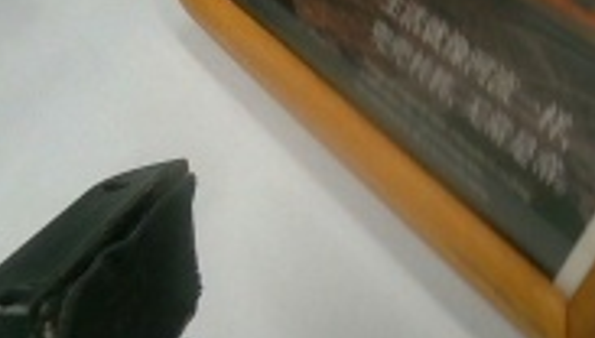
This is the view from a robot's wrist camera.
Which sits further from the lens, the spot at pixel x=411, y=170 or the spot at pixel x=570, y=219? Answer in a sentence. Of the spot at pixel x=570, y=219 and the spot at pixel x=411, y=170, the more remote from the camera is the spot at pixel x=411, y=170.
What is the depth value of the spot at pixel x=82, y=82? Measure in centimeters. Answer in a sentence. Relative to the camera, the spot at pixel x=82, y=82 sits at a depth of 23.2 cm.
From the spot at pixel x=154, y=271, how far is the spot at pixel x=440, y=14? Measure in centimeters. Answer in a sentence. The estimated distance from the spot at pixel x=440, y=14 to the spot at pixel x=154, y=271 is 9.5 cm.
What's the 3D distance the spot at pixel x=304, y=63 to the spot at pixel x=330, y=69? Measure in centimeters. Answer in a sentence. The actual distance between the spot at pixel x=304, y=63 and the spot at pixel x=330, y=69 is close to 1.1 cm.
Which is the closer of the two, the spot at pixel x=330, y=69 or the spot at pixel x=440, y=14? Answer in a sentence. When the spot at pixel x=330, y=69 and the spot at pixel x=440, y=14 are compared by distance to the camera, the closer is the spot at pixel x=440, y=14.
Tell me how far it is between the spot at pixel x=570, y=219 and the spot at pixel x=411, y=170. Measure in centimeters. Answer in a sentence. The real-world distance between the spot at pixel x=570, y=219 and the spot at pixel x=411, y=170 is approximately 4.2 cm.
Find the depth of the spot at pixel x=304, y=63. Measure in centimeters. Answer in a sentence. The spot at pixel x=304, y=63 is at a depth of 19.4 cm.
